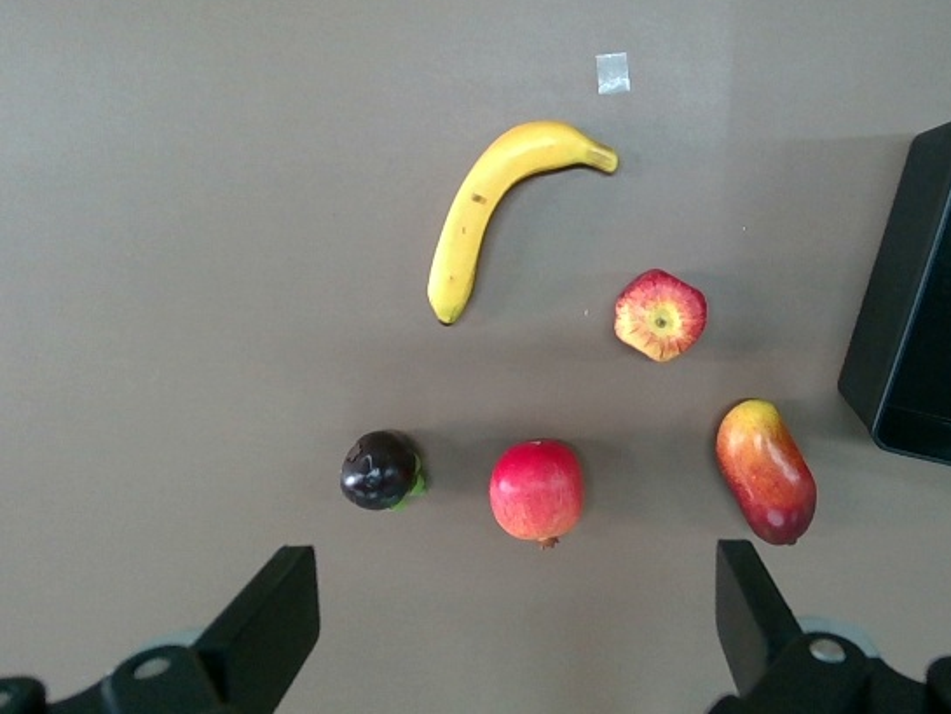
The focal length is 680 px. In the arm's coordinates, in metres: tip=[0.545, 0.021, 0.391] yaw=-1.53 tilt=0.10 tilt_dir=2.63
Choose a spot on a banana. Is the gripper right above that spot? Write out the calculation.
Banana: pixel (487, 205)
Where the gripper would land: (575, 296)
Gap right in the picture ≈ -0.064 m
Gap up in the picture ≈ 0.077 m
Picture right, in the arm's axes = (cos(yaw), sin(yaw)) = (cos(-1.53), sin(-1.53)) = (0.041, -0.999)
Picture up, in the arm's axes = (-sin(yaw), cos(yaw)) = (0.999, 0.041)
Move = gap right · picture right + gap up · picture up = -0.064 · (0.041, -0.999) + 0.077 · (0.999, 0.041) = (0.074, 0.067) m
Target = tip + move = (0.545, 0.021) + (0.074, 0.067) = (0.619, 0.088) m
Distance to move = √(0.074² + 0.067²) = 0.100 m
Lined up (within 0.02 m)? 0.100 ≥ 0.02, so no
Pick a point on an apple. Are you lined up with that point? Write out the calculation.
Apple: pixel (660, 315)
Where the gripper would land: (575, 296)
Gap right in the picture ≈ 0.063 m
Gap up in the picture ≈ -0.005 m
Picture right, in the arm's axes = (cos(yaw), sin(yaw)) = (cos(-1.53), sin(-1.53)) = (0.041, -0.999)
Picture up, in the arm's axes = (-sin(yaw), cos(yaw)) = (0.999, 0.041)
Move = gap right · picture right + gap up · picture up = 0.063 · (0.041, -0.999) + (-0.005) · (0.999, 0.041) = (-0.002, -0.063) m
Target = tip + move = (0.545, 0.021) + (-0.002, -0.063) = (0.543, -0.042) m
Distance to move = √((-0.002)² + (-0.063)²) = 0.063 m
Lined up (within 0.02 m)? 0.063 ≥ 0.02, so no
